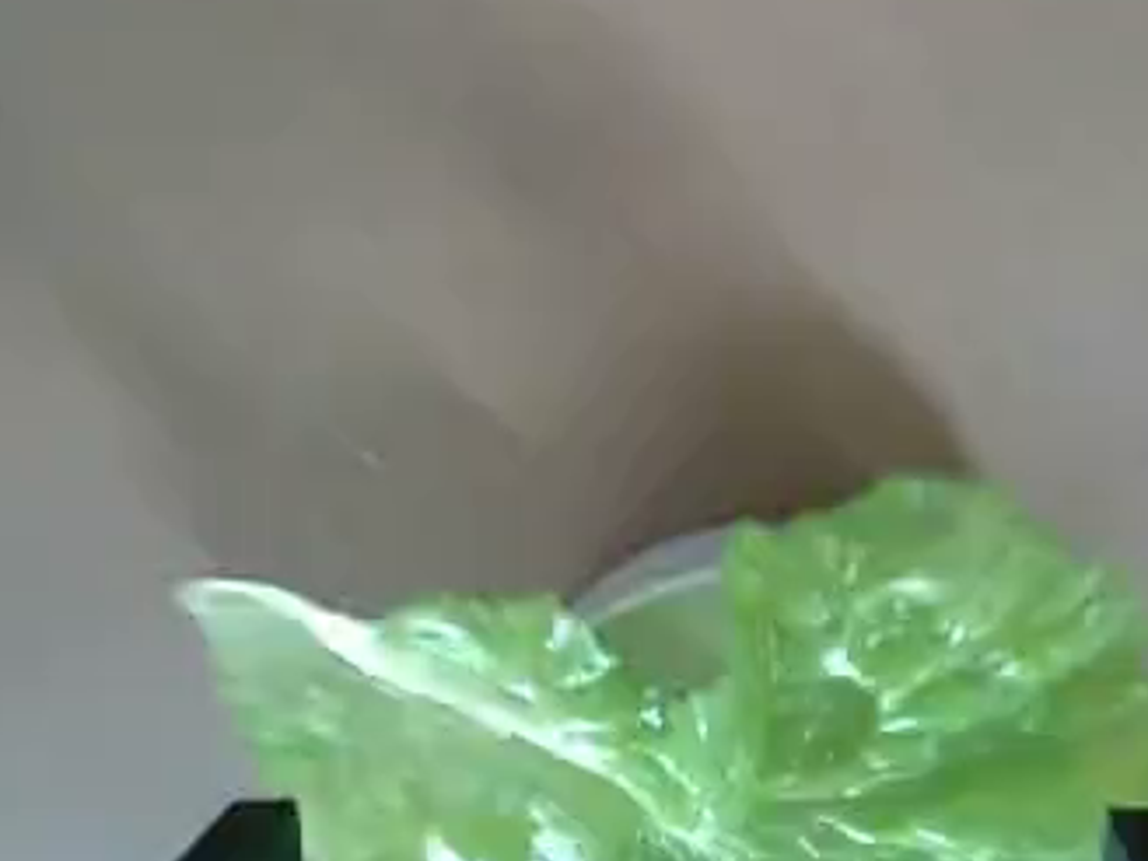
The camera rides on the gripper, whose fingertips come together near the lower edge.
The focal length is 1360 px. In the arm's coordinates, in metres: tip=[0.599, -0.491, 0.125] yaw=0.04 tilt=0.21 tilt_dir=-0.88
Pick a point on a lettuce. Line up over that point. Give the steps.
Lettuce: pixel (743, 754)
Where the gripper would land: (673, 458)
Error right in the picture ~ 0.008 m
Error up in the picture ~ -0.024 m
Picture right, in the arm's axes = (cos(yaw), sin(yaw)) = (cos(0.04), sin(0.04)) = (0.999, 0.040)
Picture up, in the arm's axes = (-sin(yaw), cos(yaw)) = (-0.040, 0.999)
Move = error right * picture right + error up * picture up = 0.008 * (0.999, 0.040) + (-0.024) * (-0.040, 0.999) = (0.009, -0.024) m
Goal = tip + move = (0.599, -0.491) + (0.009, -0.024) = (0.608, -0.515) m
Distance to move = sqrt(0.009**2 + (-0.024)**2) = 0.026 m
Lined up already (within 0.02 m)? 0.026 >= 0.02, so no
